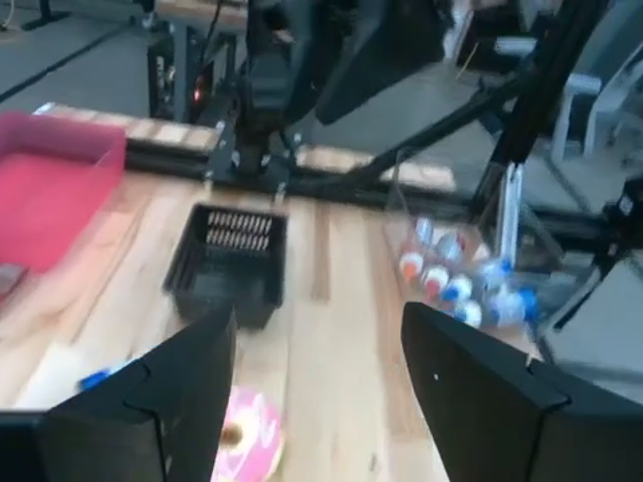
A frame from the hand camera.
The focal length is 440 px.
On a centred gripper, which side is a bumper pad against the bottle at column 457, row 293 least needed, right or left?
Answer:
left
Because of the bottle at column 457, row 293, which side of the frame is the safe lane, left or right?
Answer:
left
